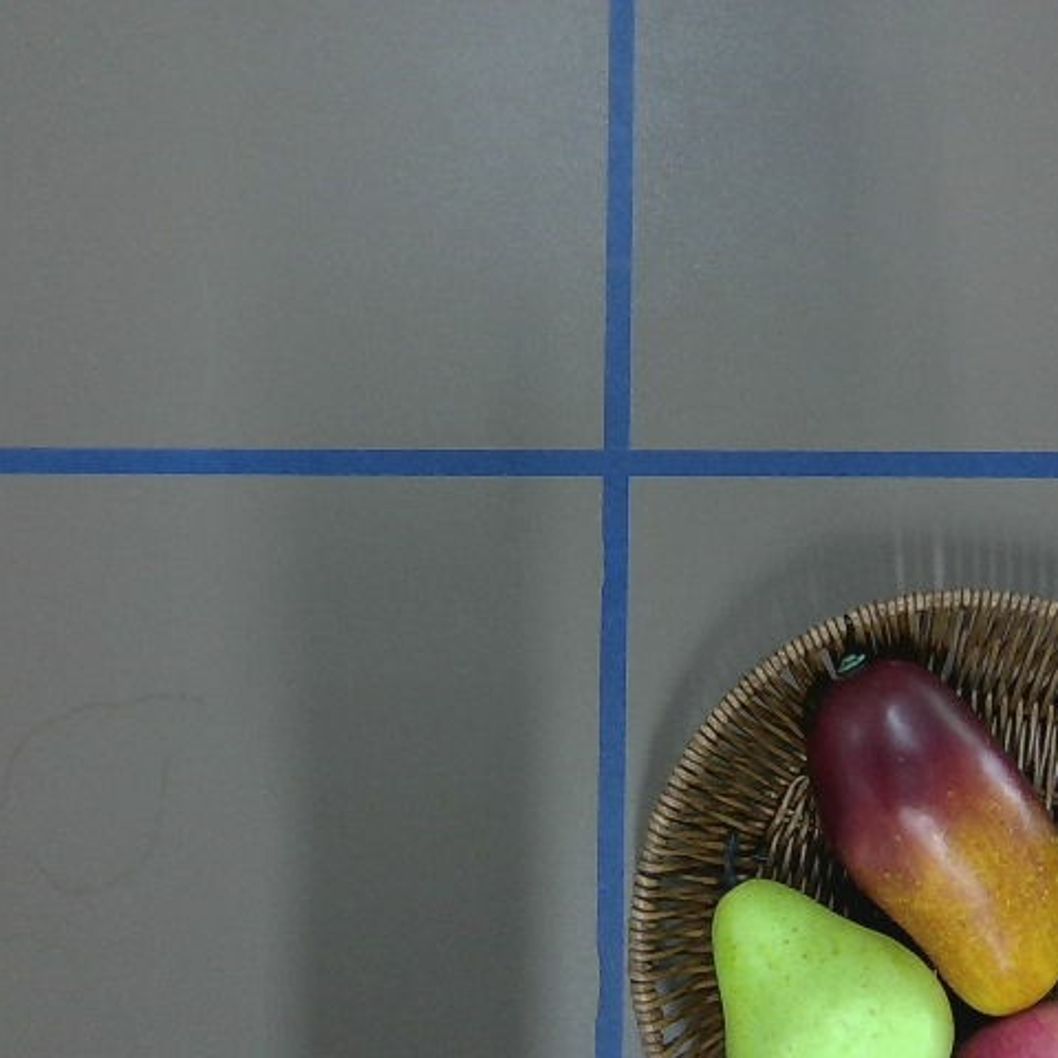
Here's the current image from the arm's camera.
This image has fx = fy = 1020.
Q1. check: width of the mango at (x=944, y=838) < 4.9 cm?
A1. no

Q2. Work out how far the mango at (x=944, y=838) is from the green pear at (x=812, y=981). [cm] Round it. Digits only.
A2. 6

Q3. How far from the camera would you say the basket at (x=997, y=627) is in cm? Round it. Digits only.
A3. 35

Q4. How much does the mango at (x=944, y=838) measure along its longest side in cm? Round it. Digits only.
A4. 12

